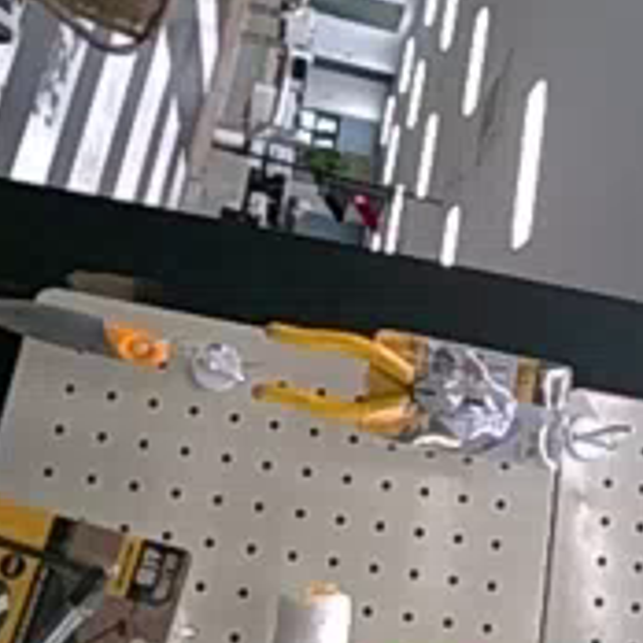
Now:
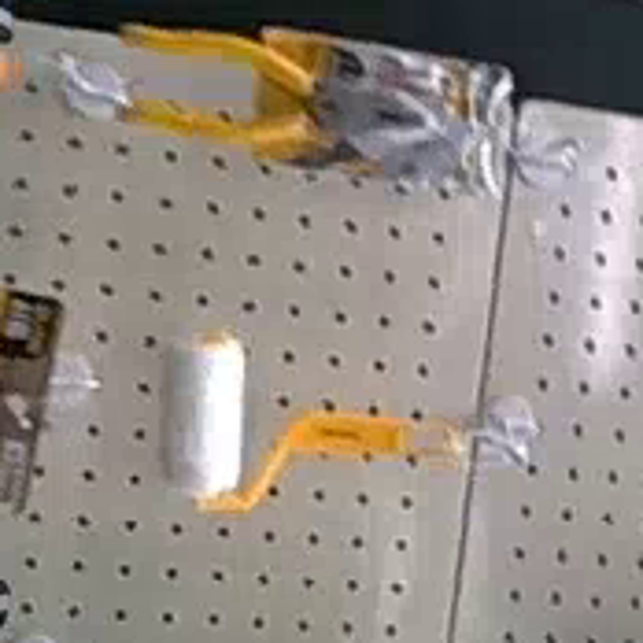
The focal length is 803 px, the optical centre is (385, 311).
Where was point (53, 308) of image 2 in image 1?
[180, 557]
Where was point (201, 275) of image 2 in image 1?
[293, 531]
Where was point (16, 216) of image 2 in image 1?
[136, 472]
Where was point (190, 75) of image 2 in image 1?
[295, 358]
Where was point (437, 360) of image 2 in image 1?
[500, 618]
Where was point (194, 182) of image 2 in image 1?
[291, 448]
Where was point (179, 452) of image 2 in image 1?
out of view
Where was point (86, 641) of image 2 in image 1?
out of view
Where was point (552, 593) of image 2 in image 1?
out of view
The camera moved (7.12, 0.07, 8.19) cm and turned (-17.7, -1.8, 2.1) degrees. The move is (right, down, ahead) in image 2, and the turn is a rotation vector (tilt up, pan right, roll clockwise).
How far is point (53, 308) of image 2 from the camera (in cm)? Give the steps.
Match in image 1: (180, 557)
Lens distortion: small
With the camera's turn undone = (180, 557) rotated by (17.7, 1.8, -2.1) degrees = (220, 307)
Disparity in x = 220 − 53 = 167 px
Pixels from centre = 220 − 385 = -165 px
Depth = (focal length × move right − pixels from centre × move ahead) / disparity = (803 × 7.12 − (-165) × 8.19) / 167 = (5717.36 − (-1351.35)) / 167 = 7068.71 / 167 = 42.3 cm
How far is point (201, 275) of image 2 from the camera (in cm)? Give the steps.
Match in image 1: (293, 531)
Lens distortion: small
With the camera's turn undone = (293, 531) rotated by (17.7, 1.8, -2.1) degrees = (325, 280)
Disparity in x = 325 − 201 = 124 px
Pixels from centre = 325 − 385 = -60 px
Depth = (focal length × move right − pixels from centre × move ahead) / disparity = (803 × 7.12 − (-60) × 8.19) / 124 = (5717.36 − (-491.4)) / 124 = 6208.76 / 124 = 50.1 cm
